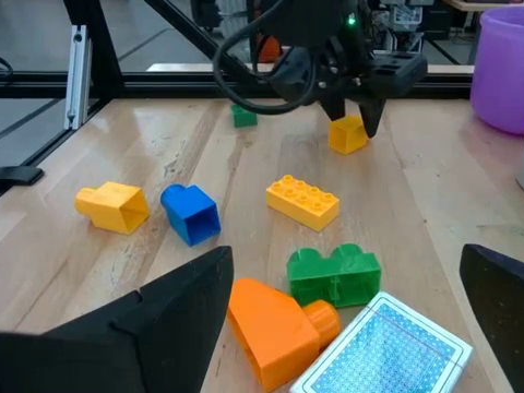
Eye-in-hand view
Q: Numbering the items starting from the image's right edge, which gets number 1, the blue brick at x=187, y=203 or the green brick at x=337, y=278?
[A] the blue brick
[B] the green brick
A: B
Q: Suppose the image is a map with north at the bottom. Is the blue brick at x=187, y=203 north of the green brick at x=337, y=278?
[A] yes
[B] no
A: B
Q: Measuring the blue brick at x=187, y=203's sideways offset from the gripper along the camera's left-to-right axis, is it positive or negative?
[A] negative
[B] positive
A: A
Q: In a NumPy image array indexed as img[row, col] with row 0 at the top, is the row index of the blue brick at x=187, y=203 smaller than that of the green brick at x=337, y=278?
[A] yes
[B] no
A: A
